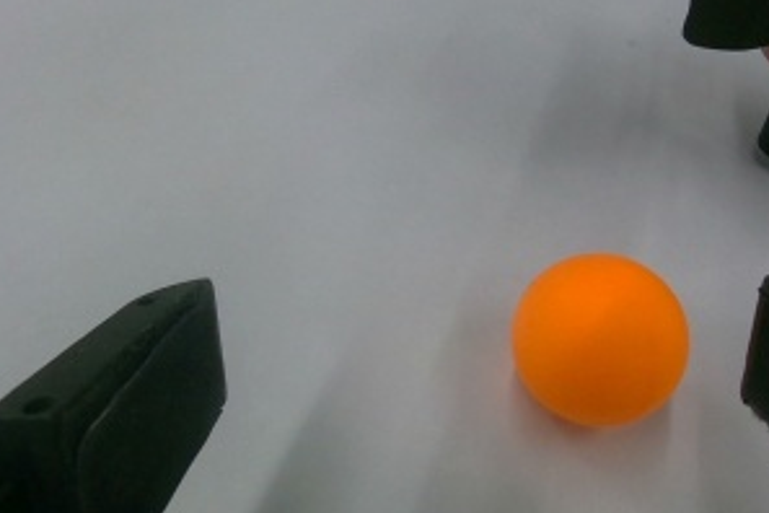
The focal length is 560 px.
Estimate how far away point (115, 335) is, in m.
0.068
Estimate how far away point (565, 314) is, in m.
0.118
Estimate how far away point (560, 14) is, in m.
0.303
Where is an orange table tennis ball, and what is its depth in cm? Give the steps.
Location: (596, 322)
Edge pixels: (513, 339), (687, 339)
Span in the image = 687 - 513 = 174 px
Actual span ≈ 3.8 cm
Depth = focal length * actual span / span in the image = 560 * 3.8 / 174 = 12.2 cm
